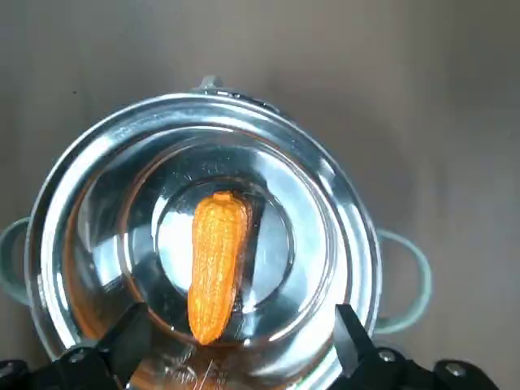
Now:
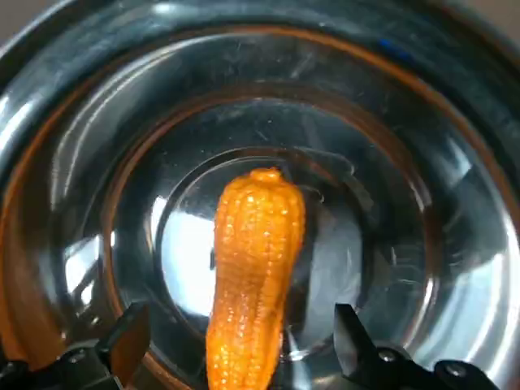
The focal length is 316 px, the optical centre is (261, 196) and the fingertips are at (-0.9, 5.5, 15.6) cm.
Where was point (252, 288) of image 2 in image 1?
[213, 263]
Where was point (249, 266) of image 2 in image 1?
[211, 250]
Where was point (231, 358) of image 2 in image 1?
[202, 306]
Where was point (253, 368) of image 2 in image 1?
[215, 311]
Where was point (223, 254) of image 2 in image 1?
[196, 244]
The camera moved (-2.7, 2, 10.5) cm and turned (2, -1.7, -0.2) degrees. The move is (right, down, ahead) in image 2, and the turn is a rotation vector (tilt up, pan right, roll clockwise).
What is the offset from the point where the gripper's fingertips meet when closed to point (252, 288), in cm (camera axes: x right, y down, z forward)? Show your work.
In image 1: (213, 263)
Lens distortion: small
With the camera's turn undone = (213, 263) rotated by (-2, 1.7, 0.2) degrees = (222, 274)
Parallax in x = 222 - 252 = -30 px
Pixels from centre = 222 - 261 = -39 px
Depth = (focal length × move right - pixels from centre × move ahead) / parallax = (316 × (-2.7) - (-39) × 10.5) / (-30) = (-853.2 - (-409.5)) / (-30) = -443.7 / (-30) = 14.8 cm
Right of the camera = (x - centre x) × depth / focal length = (252 - 261) × 14.8 / 316 = -0.4 cm
Down from the camera = (y - centre y) × depth / focal length = (288 - 196) × 14.8 / 316 = 4.3 cm
Offset = (right, down, depth) - fingertips = (-0.4, 4.3, 14.8) - (-0.9, 5.5, 15.6) = (0.5, -1.2, -0.8) cm
Between the fingers? maybe
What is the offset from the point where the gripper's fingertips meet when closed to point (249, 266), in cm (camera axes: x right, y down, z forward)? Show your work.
In image 1: (211, 250)
Lens distortion: small
With the camera's turn undone = (211, 250) rotated by (-2, 1.7, 0.2) degrees = (220, 261)
Parallax in x = 220 - 249 = -29 px
Pixels from centre = 220 - 261 = -41 px
Depth = (focal length × move right - pixels from centre × move ahead) / parallax = (316 × (-2.7) - (-41) × 10.5) / (-29) = (-853.2 - (-430.5)) / (-29) = -422.7 / (-29) = 14.6 cm
Right of the camera = (x - centre x) × depth / focal length = (249 - 261) × 14.6 / 316 = -0.6 cm
Down from the camera = (y - centre y) × depth / focal length = (266 - 196) × 14.6 / 316 = 3.2 cm
Offset = (right, down, depth) - fingertips = (-0.6, 3.2, 14.6) - (-0.9, 5.5, 15.6) = (0.3, -2.3, -1.0) cm
Between the fingers? no
